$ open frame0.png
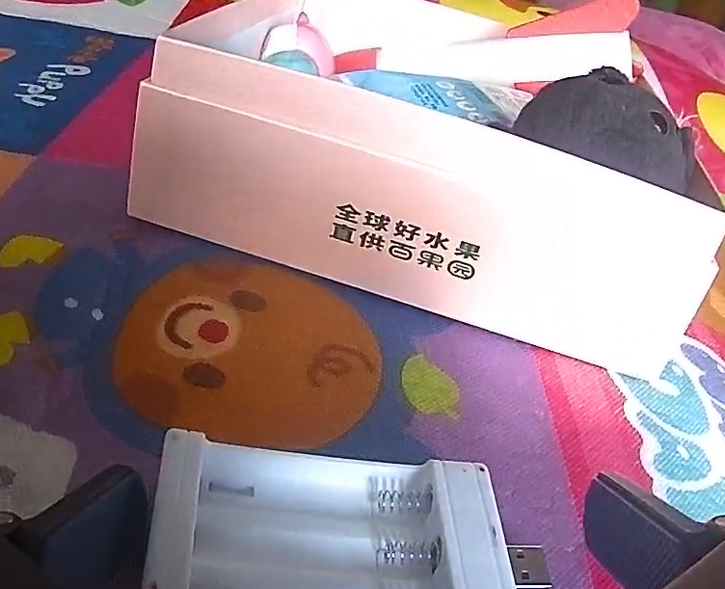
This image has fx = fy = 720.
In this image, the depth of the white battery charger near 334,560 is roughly 144 mm.
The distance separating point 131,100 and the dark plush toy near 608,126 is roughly 233 mm.
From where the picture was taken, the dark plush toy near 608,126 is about 224 mm away.
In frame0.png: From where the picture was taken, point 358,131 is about 216 mm away.
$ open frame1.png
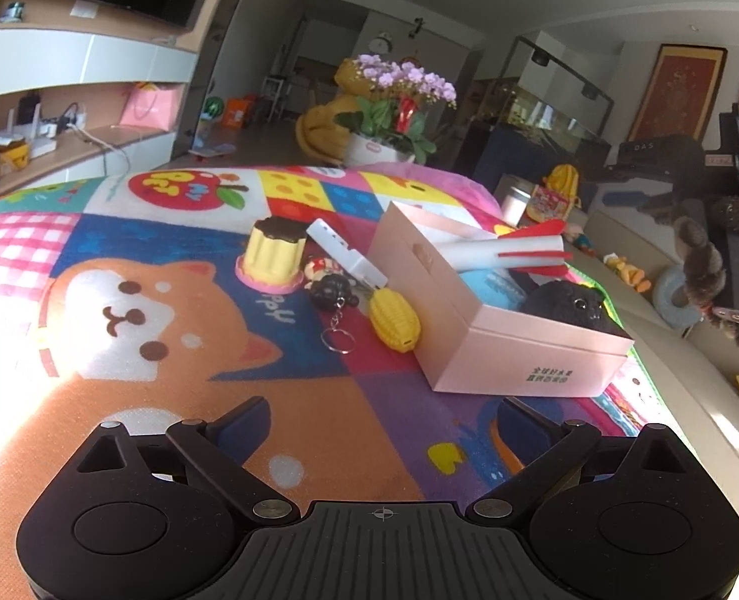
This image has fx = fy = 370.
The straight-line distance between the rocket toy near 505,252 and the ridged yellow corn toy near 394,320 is 179 mm.
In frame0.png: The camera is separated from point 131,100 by 340 mm.
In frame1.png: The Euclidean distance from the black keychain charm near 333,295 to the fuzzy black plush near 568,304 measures 200 mm.
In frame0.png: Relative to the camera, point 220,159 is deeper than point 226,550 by 91 mm.
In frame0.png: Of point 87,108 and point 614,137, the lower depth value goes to point 614,137.
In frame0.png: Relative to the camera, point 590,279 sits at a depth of 224 mm.
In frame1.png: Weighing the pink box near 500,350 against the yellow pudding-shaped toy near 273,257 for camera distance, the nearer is the pink box.
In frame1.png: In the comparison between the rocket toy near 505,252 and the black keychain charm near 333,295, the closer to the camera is the black keychain charm.
